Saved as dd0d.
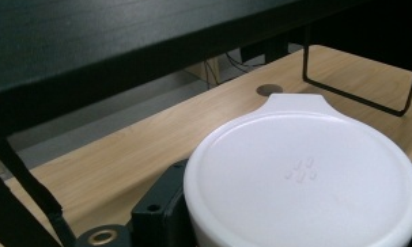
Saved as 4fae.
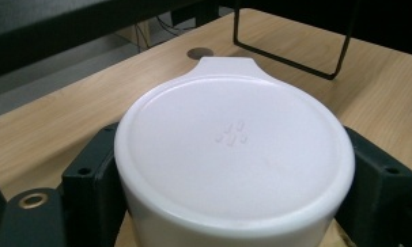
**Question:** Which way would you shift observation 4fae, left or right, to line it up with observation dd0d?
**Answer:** right

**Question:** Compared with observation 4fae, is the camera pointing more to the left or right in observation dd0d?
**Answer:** left

